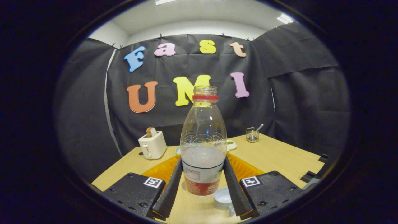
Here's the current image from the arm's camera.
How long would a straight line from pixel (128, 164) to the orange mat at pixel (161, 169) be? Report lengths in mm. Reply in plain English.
Just about 606 millimetres.
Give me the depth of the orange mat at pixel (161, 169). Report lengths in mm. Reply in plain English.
The camera is 95 millimetres from the orange mat at pixel (161, 169).
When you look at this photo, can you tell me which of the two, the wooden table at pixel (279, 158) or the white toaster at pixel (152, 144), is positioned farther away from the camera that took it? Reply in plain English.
The white toaster is further away.
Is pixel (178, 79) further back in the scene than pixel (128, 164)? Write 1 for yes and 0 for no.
1
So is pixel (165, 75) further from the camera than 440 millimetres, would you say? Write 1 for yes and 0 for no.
1
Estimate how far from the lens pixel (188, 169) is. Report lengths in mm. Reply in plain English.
Roughly 106 millimetres from the viewpoint.
